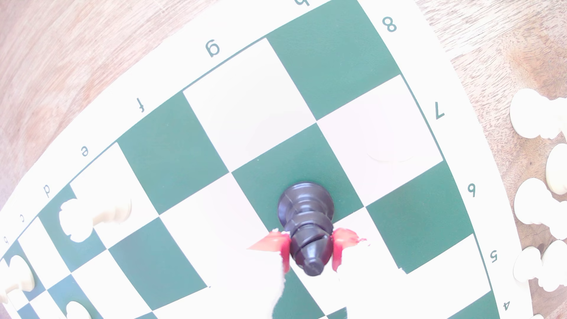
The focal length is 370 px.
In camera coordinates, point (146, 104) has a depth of 13.3 cm.
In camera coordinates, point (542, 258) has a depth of 14.2 cm.
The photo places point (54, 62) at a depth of 13.1 cm.
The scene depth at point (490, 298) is 14.8 cm.
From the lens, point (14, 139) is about 13.9 cm away.
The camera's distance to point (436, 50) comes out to 12.7 cm.
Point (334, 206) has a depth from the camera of 14.0 cm.
